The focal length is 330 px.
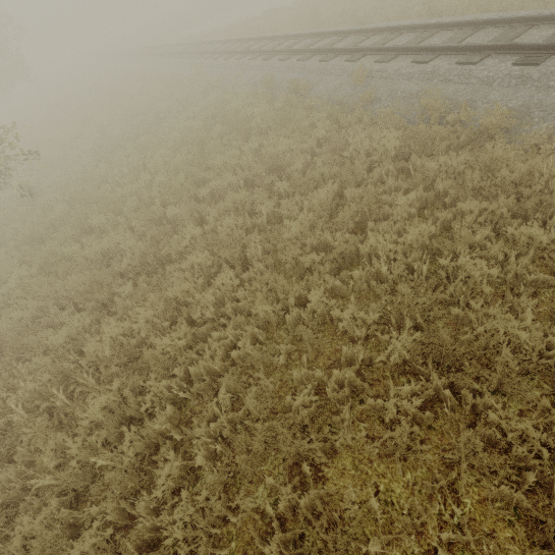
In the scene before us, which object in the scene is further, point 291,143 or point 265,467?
point 291,143

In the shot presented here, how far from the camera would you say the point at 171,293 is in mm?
5144

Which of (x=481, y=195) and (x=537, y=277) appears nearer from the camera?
(x=537, y=277)

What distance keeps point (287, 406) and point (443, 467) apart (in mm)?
1662

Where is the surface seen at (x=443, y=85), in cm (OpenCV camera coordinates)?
(371, -432, 740)

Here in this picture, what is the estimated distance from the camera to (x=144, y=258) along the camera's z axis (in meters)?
6.53

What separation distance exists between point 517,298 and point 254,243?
4012 mm

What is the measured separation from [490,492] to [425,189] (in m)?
4.73

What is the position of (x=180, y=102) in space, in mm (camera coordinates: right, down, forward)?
(-4101, -7401, 13587)

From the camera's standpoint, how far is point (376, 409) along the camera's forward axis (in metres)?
3.65

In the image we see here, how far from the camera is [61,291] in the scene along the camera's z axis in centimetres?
641

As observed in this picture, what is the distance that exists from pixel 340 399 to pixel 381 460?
0.70 metres

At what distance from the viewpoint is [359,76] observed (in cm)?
864

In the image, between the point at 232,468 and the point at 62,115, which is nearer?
the point at 232,468

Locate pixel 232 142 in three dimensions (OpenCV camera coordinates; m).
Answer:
(-1.36, -4.08, 9.74)

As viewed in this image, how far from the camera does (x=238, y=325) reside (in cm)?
499

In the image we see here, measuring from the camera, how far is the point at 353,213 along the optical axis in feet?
18.5

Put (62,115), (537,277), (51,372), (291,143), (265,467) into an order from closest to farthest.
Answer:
(265,467) < (537,277) < (51,372) < (291,143) < (62,115)

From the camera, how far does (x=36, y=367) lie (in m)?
5.27

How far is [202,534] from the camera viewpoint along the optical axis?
10.4 feet

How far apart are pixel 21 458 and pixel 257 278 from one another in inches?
156

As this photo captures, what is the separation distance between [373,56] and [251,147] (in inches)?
187

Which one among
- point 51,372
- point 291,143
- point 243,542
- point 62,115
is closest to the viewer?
point 243,542
